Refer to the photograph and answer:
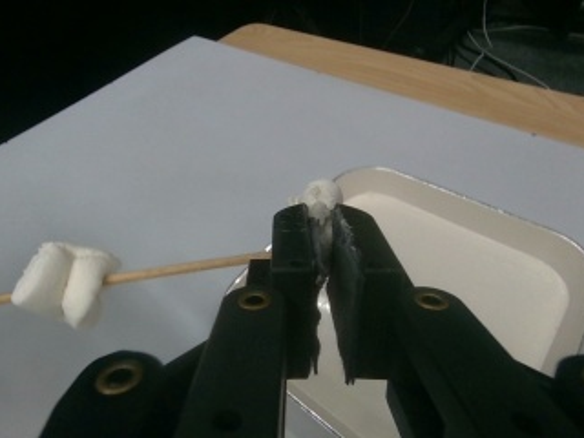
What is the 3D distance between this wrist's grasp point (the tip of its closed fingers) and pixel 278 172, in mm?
195

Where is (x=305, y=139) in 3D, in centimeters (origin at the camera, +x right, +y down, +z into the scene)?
(1.1, -6.5, 32.4)

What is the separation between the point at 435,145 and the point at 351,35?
1.27 metres

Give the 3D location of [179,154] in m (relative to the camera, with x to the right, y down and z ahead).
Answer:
(-0.096, -0.055, 0.334)

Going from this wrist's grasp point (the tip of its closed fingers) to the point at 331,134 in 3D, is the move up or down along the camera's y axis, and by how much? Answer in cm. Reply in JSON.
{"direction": "up", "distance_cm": 7.6}

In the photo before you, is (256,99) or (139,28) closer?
(256,99)

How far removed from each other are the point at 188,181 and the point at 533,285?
9.38 inches

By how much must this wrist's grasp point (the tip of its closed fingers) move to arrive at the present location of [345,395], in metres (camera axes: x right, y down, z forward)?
(0.020, 0.076, 0.074)

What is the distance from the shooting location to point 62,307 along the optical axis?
0.10m

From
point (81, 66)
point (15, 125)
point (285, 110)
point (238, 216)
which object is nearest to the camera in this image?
point (238, 216)

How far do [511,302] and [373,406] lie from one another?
0.298 ft

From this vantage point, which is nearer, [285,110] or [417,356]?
[417,356]

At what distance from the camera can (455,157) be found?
286 millimetres

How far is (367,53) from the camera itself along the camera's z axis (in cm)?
45.1

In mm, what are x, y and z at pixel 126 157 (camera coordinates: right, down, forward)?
(-144, -53, 341)

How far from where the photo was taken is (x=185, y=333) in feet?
0.72

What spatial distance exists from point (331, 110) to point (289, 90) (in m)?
0.06

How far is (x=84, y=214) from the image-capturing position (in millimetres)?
300

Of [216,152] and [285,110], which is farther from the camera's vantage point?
[285,110]

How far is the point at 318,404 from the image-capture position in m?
0.18

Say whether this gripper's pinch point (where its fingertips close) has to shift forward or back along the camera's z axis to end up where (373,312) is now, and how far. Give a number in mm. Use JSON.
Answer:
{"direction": "back", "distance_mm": 37}

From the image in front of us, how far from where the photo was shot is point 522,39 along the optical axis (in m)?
1.60

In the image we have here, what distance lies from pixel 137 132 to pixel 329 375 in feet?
0.93

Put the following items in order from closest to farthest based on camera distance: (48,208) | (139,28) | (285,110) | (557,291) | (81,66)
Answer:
1. (557,291)
2. (48,208)
3. (285,110)
4. (81,66)
5. (139,28)

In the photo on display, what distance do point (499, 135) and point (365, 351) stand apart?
0.27 m

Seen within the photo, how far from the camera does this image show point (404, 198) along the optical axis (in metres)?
0.26

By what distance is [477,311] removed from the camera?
0.21 meters
